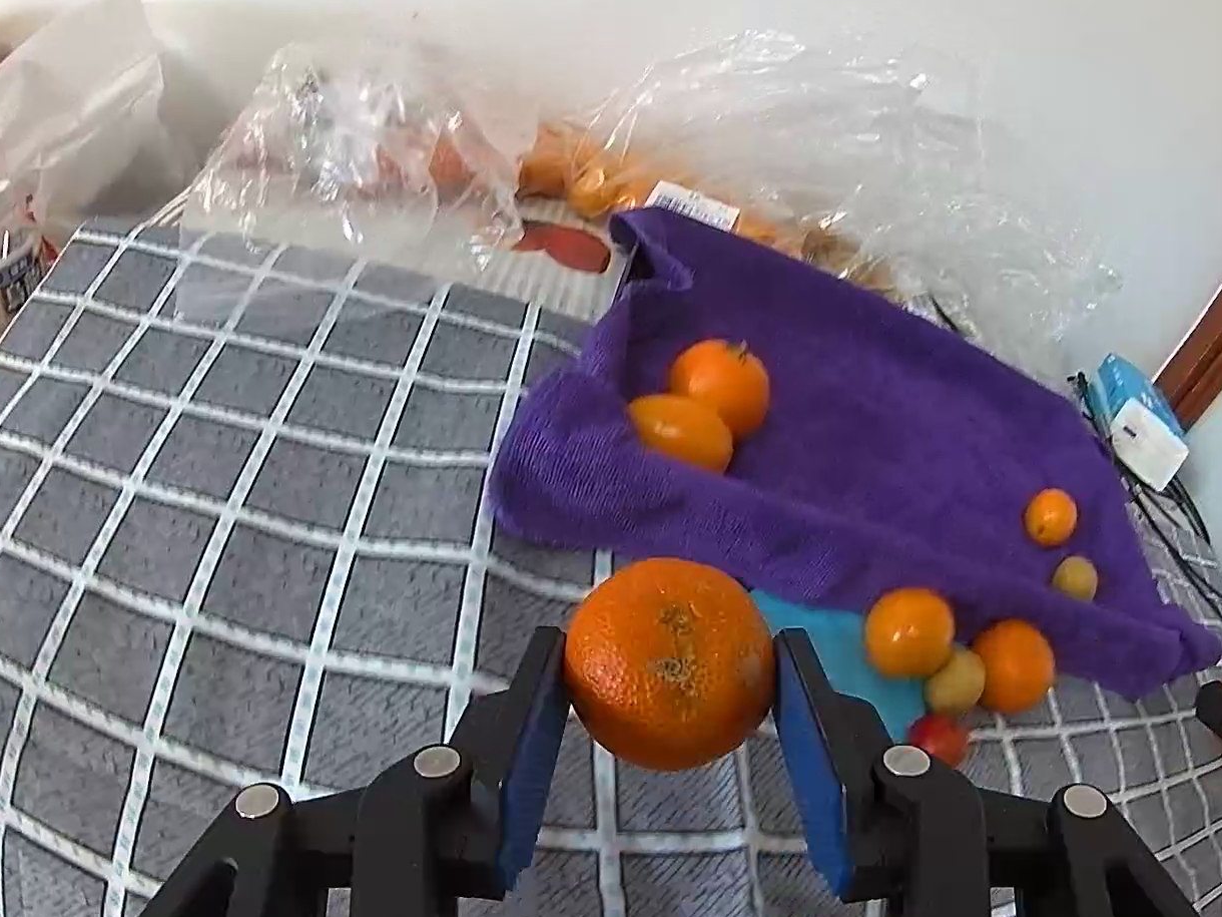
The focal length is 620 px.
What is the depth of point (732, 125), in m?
0.373
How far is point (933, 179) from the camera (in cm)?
40.5
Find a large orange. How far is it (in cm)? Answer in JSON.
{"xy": [670, 662], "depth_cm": 10.3}
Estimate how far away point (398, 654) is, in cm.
15.4
